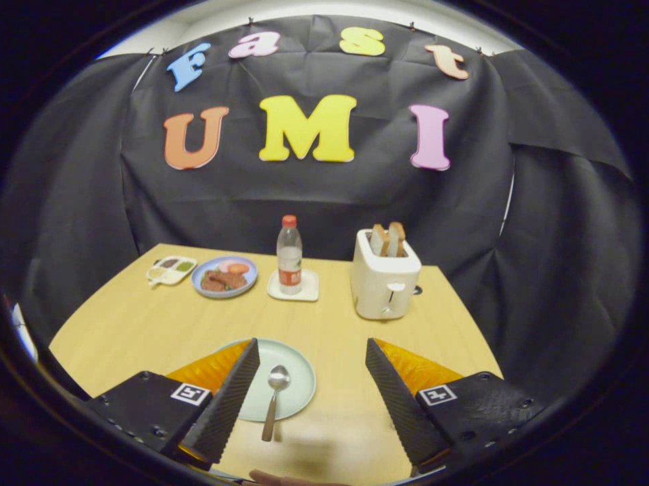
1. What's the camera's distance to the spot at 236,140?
69.6 cm
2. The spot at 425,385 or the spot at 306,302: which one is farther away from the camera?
the spot at 306,302
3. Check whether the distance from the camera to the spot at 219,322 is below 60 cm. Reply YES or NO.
YES
